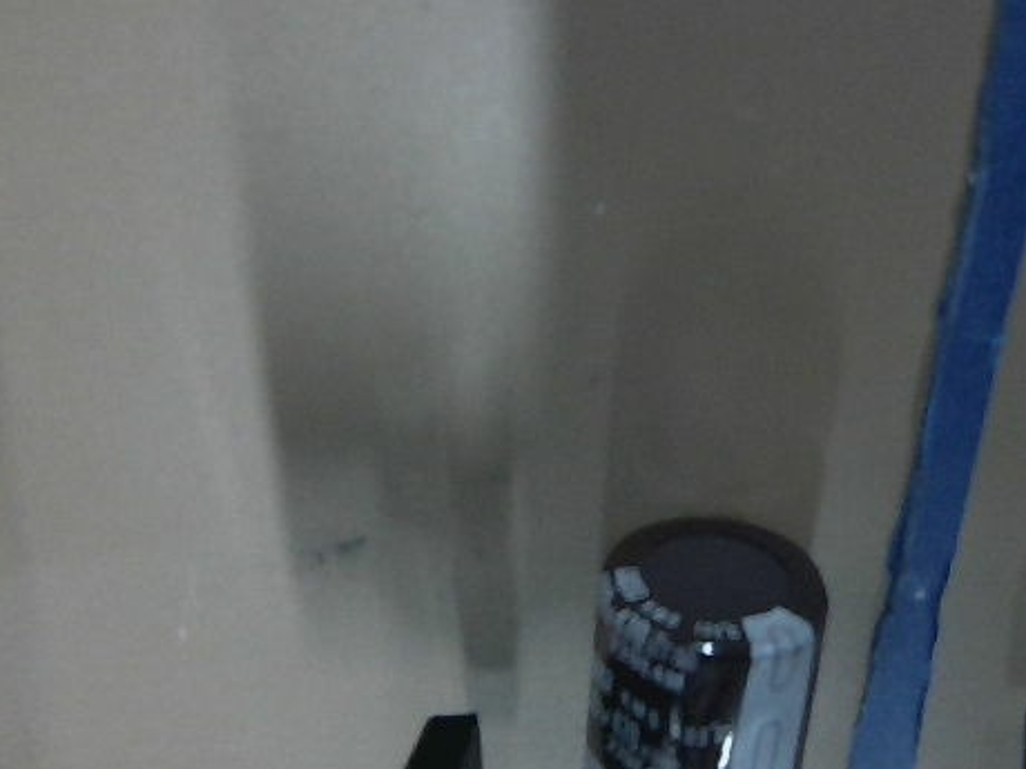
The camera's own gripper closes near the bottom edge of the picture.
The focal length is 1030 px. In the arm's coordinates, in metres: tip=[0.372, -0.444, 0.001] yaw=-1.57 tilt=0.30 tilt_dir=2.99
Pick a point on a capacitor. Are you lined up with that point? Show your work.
Capacitor: pixel (712, 607)
Where the gripper would land: (746, 748)
Offset right in the image: about -0.006 m
Offset up in the image: about 0.039 m
Image right, in the arm's axes = (cos(yaw), sin(yaw)) = (cos(-1.57), sin(-1.57)) = (0.001, -1.000)
Image up, in the arm's axes = (-sin(yaw), cos(yaw)) = (1.000, 0.001)
Move = offset right * image right + offset up * image up = -0.006 * (0.001, -1.000) + 0.039 * (1.000, 0.001) = (0.039, 0.006) m
New position = tip + move = (0.372, -0.444) + (0.039, 0.006) = (0.411, -0.438) m
Length of the move = sqrt(0.039^2 + 0.006^2) = 0.039 m
Lined up (within 0.02 m)? 0.039 >= 0.02, so no
